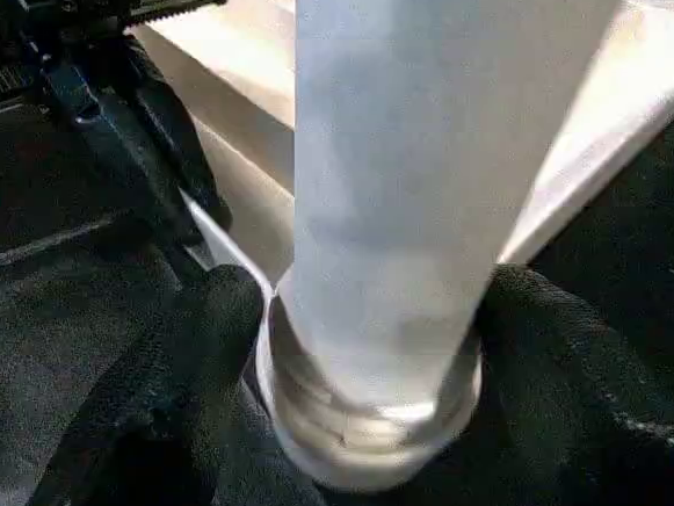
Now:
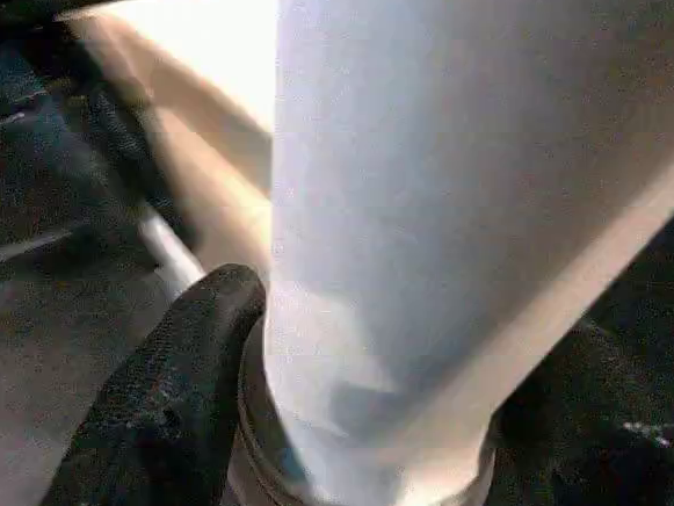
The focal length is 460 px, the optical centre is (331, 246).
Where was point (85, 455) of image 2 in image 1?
on the gripper
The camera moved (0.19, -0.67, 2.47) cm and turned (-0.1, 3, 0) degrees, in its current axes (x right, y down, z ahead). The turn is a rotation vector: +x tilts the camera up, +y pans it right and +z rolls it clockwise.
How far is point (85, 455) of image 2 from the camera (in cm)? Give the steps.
In image 1: it moves with the camera, so can't triangulate
Estimated depth ≈ 5.7 cm
